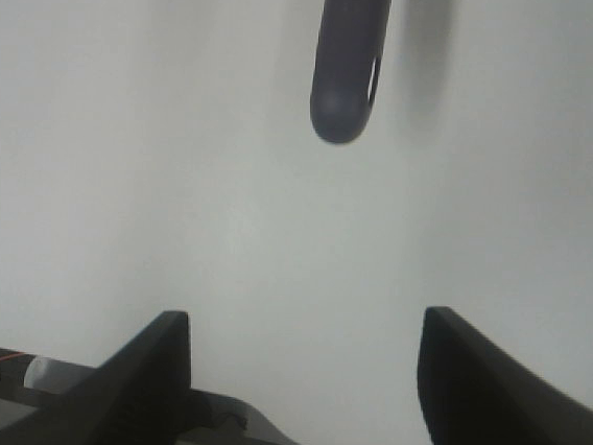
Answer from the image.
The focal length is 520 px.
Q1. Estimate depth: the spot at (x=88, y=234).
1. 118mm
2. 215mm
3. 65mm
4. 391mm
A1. 4

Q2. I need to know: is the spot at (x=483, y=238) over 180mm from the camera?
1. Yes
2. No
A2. 1

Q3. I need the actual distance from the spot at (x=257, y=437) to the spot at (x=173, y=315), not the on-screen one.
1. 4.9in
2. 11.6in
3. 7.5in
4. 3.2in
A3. 2

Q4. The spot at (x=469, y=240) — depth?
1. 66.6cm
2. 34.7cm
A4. 2

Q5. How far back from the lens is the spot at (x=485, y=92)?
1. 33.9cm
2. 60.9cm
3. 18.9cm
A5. 1

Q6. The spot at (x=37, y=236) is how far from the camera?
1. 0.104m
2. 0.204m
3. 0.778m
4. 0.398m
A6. 4

